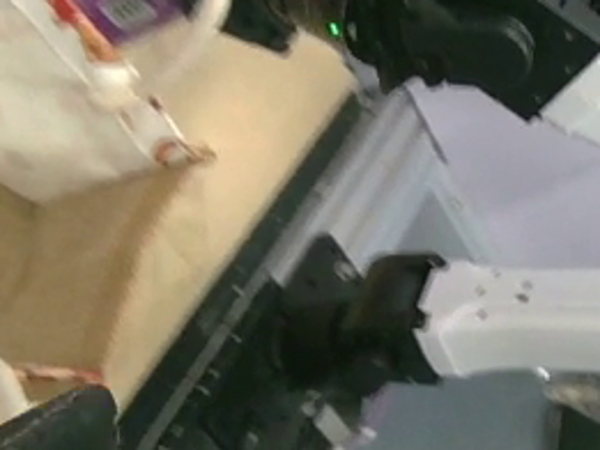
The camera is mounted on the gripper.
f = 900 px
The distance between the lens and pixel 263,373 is 660 millimeters.
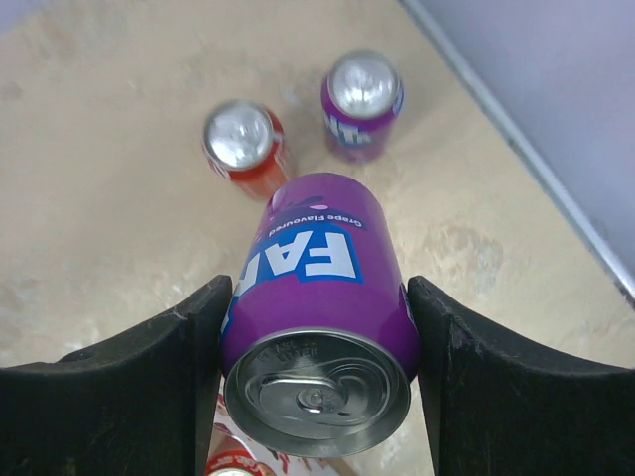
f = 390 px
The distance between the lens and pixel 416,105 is 406 millimeters.
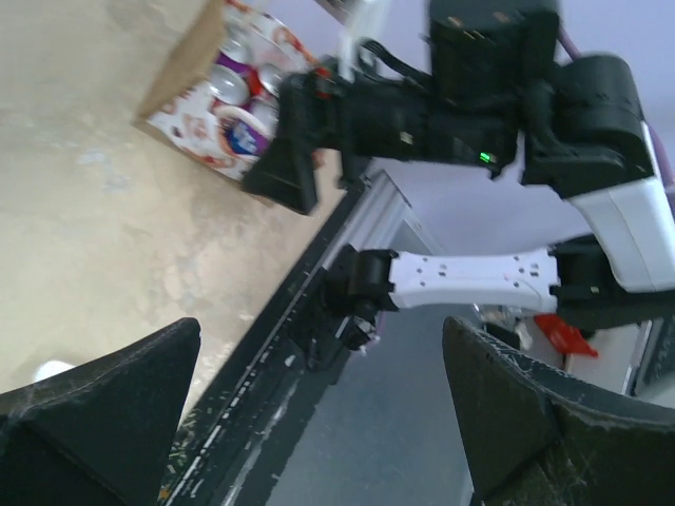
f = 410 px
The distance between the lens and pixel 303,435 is 568 millimeters.
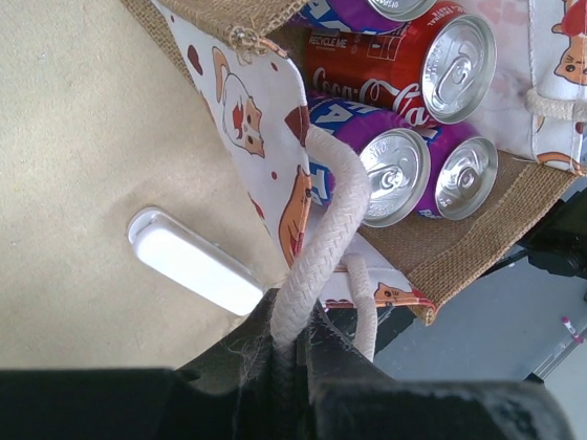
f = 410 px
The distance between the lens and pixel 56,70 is 227 millimeters.
